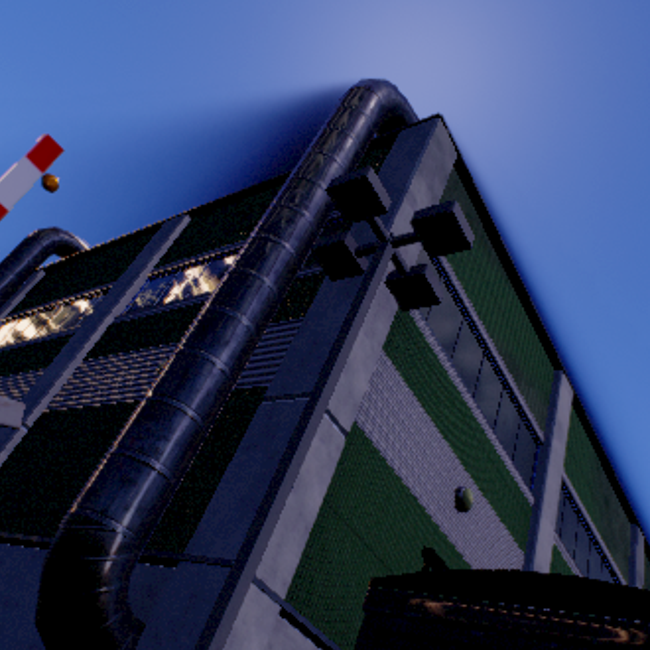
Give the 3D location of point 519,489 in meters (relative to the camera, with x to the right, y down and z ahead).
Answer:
(4.41, 3.74, 14.28)

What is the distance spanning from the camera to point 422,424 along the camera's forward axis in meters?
11.2

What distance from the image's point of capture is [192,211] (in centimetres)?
1785

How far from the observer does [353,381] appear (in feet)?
30.8

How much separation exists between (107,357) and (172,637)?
8.35 metres

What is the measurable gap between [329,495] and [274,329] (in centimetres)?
320

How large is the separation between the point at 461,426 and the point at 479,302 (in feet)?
9.95

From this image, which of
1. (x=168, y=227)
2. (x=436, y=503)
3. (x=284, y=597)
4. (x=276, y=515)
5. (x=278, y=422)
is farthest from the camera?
(x=168, y=227)

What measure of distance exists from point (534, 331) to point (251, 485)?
1096 cm

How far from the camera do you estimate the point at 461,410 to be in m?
12.6

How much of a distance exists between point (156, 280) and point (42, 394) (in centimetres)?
410

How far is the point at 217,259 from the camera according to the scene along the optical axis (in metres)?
15.0

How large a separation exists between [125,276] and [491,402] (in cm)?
994

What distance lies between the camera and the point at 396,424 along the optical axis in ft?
34.7

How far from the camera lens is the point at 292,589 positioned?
8.00 meters

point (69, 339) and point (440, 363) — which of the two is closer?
point (440, 363)

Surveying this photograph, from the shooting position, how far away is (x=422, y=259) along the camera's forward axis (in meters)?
12.4

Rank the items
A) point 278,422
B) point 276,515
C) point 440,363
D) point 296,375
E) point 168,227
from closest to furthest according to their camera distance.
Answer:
point 276,515
point 278,422
point 296,375
point 440,363
point 168,227

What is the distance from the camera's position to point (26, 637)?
332 inches

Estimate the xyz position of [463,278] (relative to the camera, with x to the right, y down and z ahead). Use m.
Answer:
(2.98, -0.98, 13.53)

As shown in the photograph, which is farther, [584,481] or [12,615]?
[584,481]

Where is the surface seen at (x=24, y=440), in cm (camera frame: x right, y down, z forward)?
(-632, 244, 1318)
